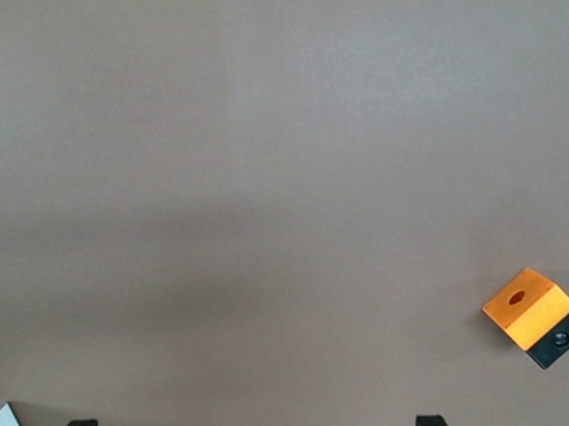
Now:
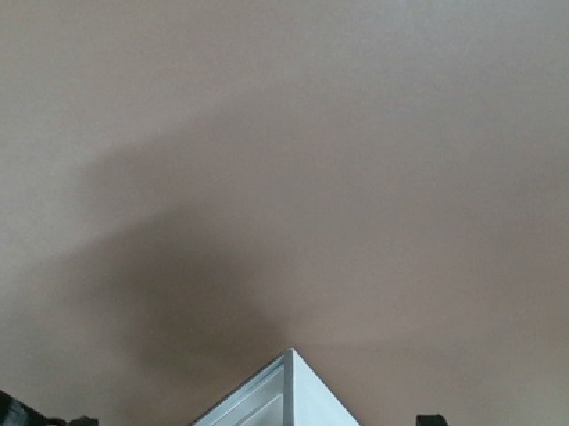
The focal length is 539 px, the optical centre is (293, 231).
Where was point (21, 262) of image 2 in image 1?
out of view
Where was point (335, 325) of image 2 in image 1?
[51, 393]
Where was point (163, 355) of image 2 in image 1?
out of view
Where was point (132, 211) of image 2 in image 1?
out of view
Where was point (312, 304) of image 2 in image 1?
[35, 369]
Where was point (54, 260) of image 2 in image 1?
out of view
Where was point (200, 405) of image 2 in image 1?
out of view
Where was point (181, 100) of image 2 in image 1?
out of view
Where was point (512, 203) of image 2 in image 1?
[228, 336]
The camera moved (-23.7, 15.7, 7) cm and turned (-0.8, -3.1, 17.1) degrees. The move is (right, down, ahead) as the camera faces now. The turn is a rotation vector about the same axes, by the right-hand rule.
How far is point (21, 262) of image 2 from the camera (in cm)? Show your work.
In image 1: out of view, so can't triangulate
Estimated depth ≈ 58.9 cm
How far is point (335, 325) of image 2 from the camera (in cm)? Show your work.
In image 1: (51, 393)
Lens distortion: small
With the camera's turn undone = (51, 393) rotated by (0.8, 3.1, -17.1) degrees = (141, 440)
Parallax in x = 141 − 335 = -194 px
Pixels from centre = 141 − 293 = -152 px
Depth = (focal length × move right − pixels from centre × move ahead) ÷ parallax = (539 × (-23.7) − (-152) × 7) ÷ (-194) = (-12774.3 − (-1064)) ÷ (-194) = -11710.3 ÷ (-194) = 60.4 cm
